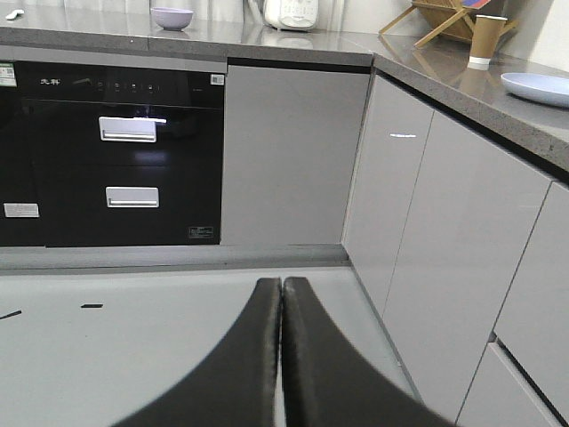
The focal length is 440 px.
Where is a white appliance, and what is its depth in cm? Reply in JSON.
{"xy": [283, 13], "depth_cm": 170.4}
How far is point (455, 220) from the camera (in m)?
0.95
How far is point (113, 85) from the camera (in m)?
1.33
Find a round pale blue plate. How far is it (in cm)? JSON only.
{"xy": [534, 88], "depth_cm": 87.9}
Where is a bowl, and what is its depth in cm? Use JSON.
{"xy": [171, 18], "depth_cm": 139.8}
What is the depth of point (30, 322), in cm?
137.0
